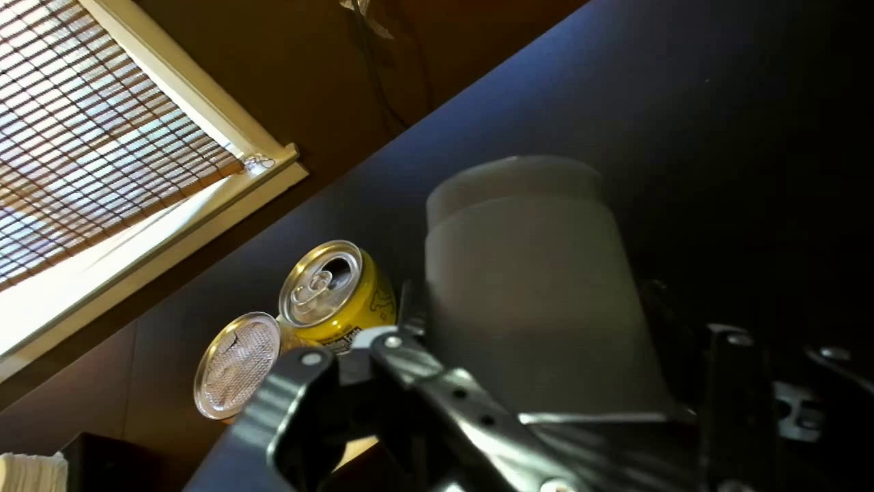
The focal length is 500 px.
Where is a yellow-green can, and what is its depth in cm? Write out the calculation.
Position in the image: (338, 294)
Opposite edges: (288, 323), (379, 271)
Span in pixels = sqrt((379 - 288)^2 + (323 - 271)^2) = 105 px
Real span ≈ 5.4 cm
Depth = focal length * real span / span in pixels = 500 * 5.4 / 105 = 25.7 cm
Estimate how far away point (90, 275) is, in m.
1.154
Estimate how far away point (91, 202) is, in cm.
108.5
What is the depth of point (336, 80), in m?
1.024
